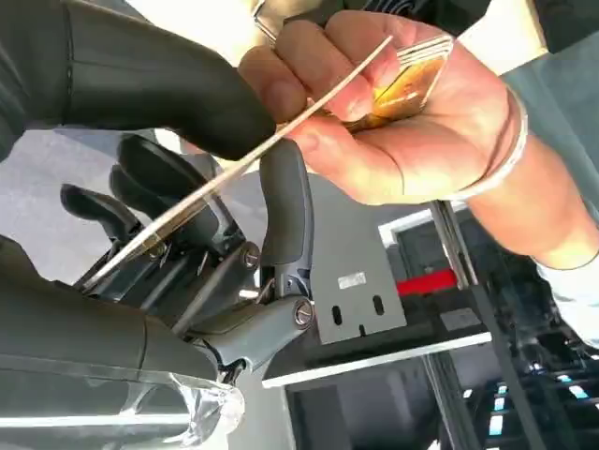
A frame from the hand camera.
Query: How far is pixel column 236, row 38 from where the picture was taken? Answer in a sentence.
Result: The distance from the camera to pixel column 236, row 38 is 0.368 meters.
Query: Between pixel column 398, row 339 and pixel column 236, row 38, how far is it? Answer in a sentence.
Result: The real-world distance between pixel column 236, row 38 and pixel column 398, row 339 is approximately 0.758 meters.
Query: Which one is more distant from the lens: pixel column 29, row 142 or pixel column 343, row 283? Answer in a sentence.
Result: Between pixel column 29, row 142 and pixel column 343, row 283, the greater distance from the camera belongs to pixel column 29, row 142.
Query: Tell me the depth offset from pixel column 495, row 62 to pixel column 260, row 223. Answer in a sentence.
Result: The front-to-back separation from pixel column 495, row 62 back to pixel column 260, row 223 is 2.434 meters.
